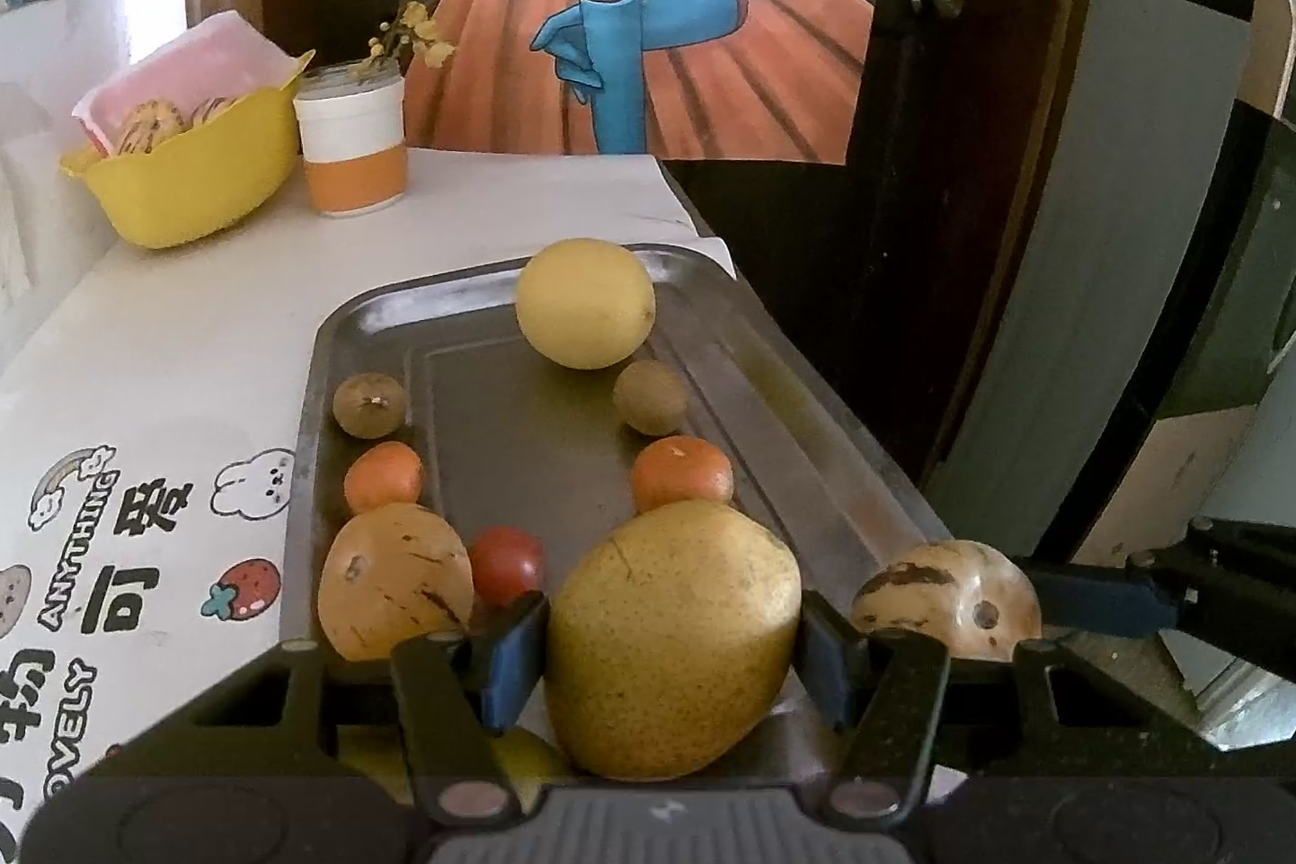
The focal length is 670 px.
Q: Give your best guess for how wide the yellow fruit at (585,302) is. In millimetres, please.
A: Probably around 58 millimetres.
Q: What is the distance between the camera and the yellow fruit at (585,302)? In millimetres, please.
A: Close to 257 millimetres.
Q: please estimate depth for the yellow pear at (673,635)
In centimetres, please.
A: It's roughly 12.0 centimetres from the lens.
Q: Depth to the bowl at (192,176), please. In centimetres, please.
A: Close to 33.6 centimetres.
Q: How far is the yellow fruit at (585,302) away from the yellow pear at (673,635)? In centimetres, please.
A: The distance is about 16.8 centimetres.
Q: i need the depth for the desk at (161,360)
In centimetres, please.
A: Close to 28.2 centimetres.
